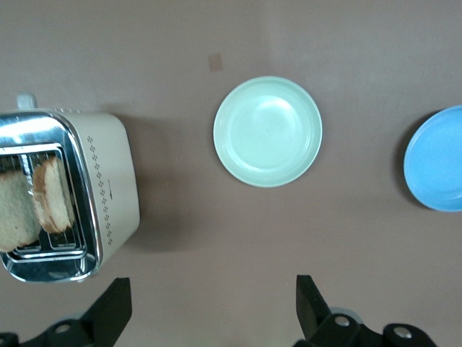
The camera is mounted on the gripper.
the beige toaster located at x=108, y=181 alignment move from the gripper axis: Left by 18.5 centimetres; up by 3.0 centimetres
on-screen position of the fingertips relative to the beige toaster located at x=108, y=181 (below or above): Below
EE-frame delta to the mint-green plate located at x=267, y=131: Right by 7.4 centimetres; up by 11.4 centimetres; forward by 37.7 centimetres
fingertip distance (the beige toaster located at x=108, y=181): 33.4 centimetres
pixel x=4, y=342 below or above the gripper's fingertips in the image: Below
